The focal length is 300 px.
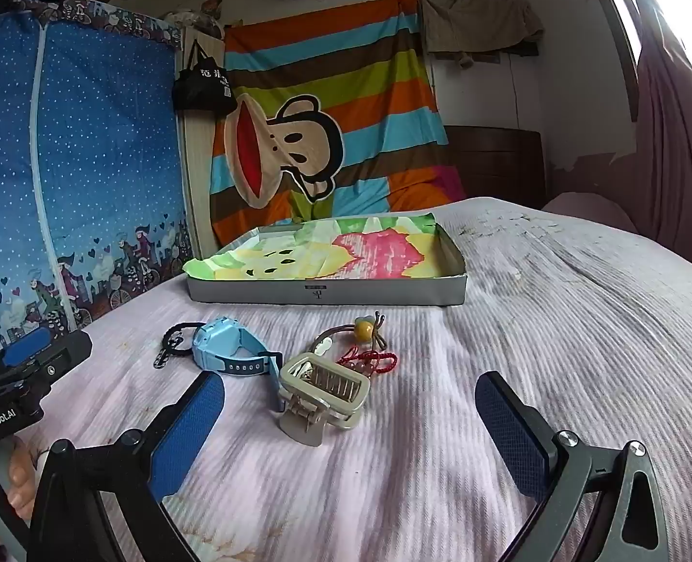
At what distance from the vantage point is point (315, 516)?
0.391 ft

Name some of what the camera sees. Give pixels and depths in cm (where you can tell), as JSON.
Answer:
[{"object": "watch", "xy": [233, 350], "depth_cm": 25.7}, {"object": "box", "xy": [325, 297], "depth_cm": 31.9}, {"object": "yellow bead", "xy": [364, 332], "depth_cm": 24.8}, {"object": "red cord", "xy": [374, 362]}]

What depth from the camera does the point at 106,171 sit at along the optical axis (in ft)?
2.39

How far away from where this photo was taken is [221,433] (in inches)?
6.76

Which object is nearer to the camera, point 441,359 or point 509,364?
point 509,364

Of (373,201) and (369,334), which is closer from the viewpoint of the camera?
(369,334)

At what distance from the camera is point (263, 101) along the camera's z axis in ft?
4.73

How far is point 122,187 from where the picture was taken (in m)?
0.81

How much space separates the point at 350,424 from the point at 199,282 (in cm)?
26.0

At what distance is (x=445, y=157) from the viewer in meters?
1.46

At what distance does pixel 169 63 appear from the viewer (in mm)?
930

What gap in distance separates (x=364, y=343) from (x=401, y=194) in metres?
1.20

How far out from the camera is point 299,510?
122 millimetres

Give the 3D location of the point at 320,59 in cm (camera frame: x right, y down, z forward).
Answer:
(-15.1, -132.3, 141.1)

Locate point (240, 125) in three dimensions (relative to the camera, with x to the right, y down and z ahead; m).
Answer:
(-0.575, -0.854, 1.402)

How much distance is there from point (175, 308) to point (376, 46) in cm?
183.0

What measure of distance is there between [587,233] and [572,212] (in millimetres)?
719

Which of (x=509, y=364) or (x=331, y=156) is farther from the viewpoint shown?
(x=331, y=156)
